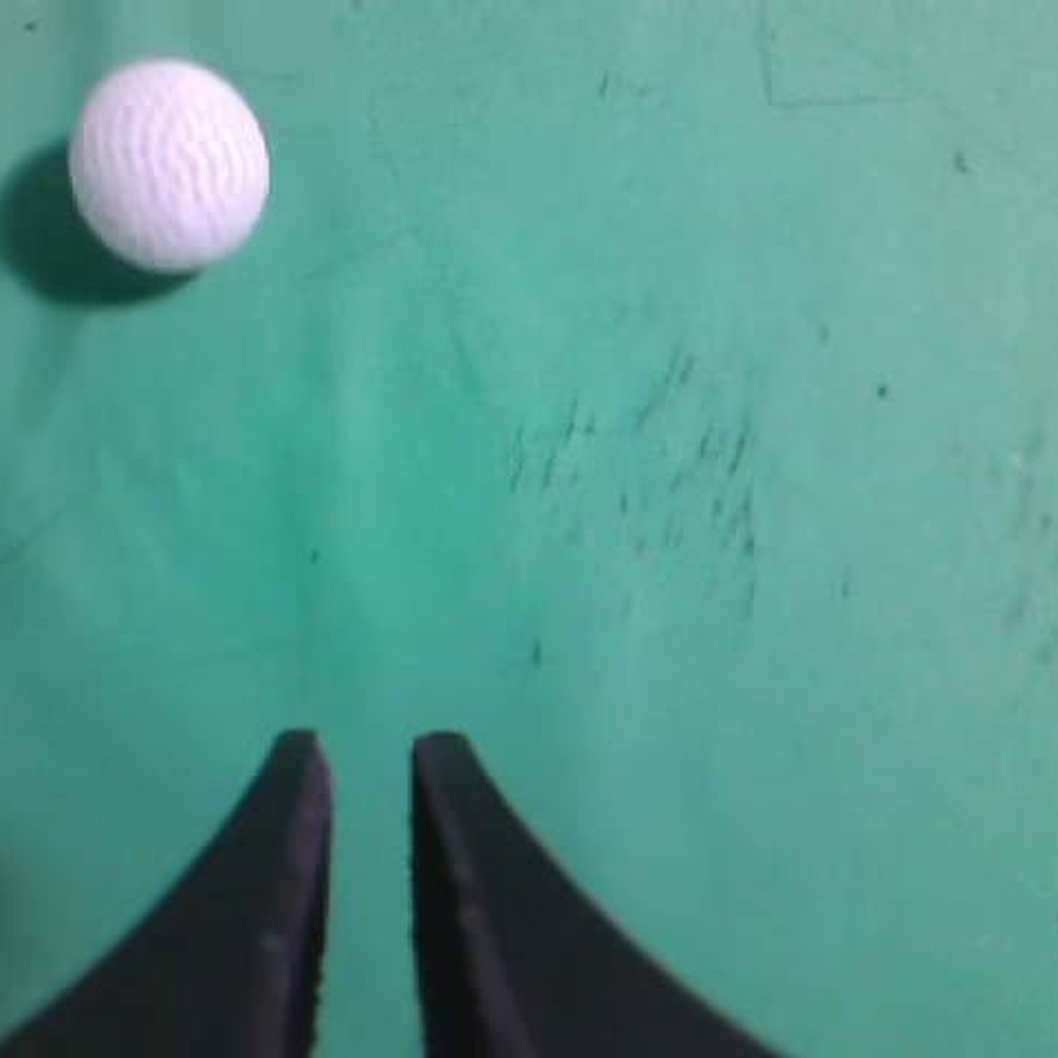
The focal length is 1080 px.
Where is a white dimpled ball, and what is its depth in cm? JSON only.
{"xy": [168, 159], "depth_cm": 20.4}
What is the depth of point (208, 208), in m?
0.209
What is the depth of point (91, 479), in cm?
24.1
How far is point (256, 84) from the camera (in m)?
0.248
